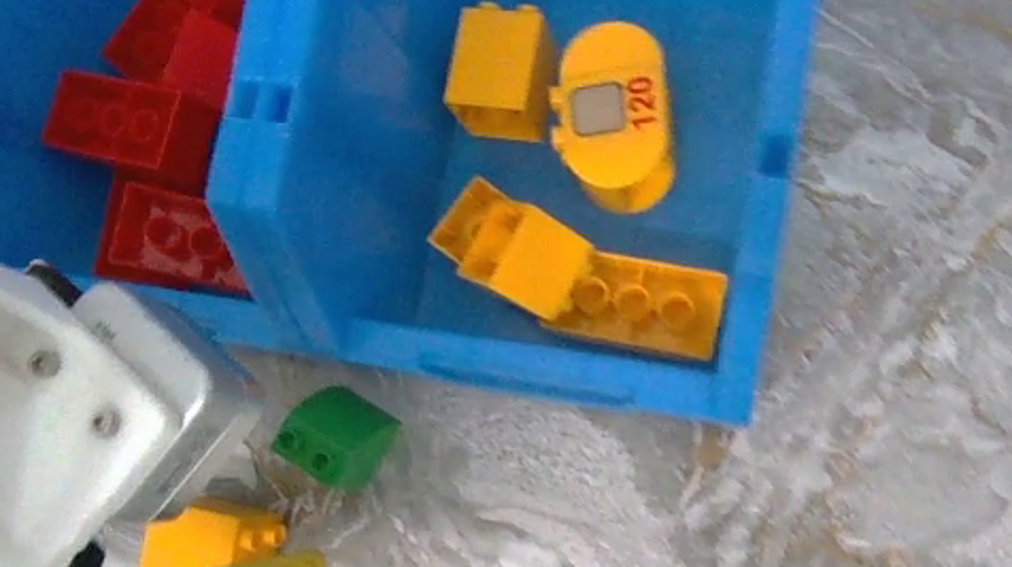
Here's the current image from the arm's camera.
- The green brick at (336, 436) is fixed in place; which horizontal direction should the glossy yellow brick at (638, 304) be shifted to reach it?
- Left
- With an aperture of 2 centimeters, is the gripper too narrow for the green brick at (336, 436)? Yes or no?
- Yes
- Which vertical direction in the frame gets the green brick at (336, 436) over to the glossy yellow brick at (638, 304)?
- Up
